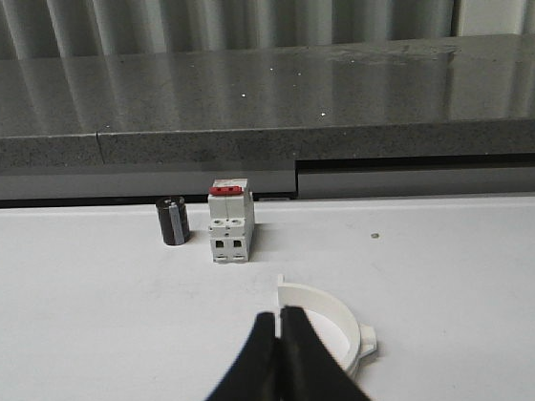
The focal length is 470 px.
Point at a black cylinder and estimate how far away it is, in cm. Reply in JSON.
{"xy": [170, 207], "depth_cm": 48.7}
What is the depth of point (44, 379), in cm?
35.0
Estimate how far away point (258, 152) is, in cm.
53.9
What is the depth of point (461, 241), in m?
0.48
